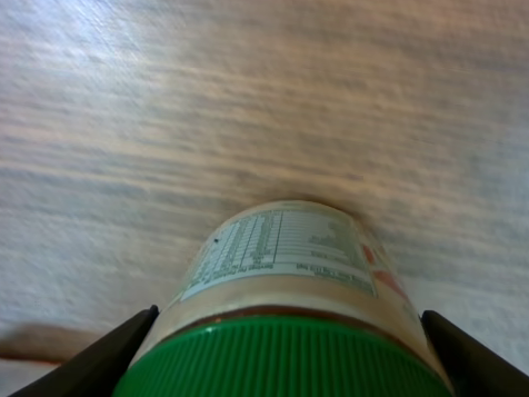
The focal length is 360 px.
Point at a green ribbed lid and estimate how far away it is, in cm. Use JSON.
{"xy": [259, 356], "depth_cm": 5.7}
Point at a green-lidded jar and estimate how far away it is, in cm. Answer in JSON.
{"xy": [288, 320], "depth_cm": 6.2}
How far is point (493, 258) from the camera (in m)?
0.119
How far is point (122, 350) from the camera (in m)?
0.073
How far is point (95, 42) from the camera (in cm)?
10.3
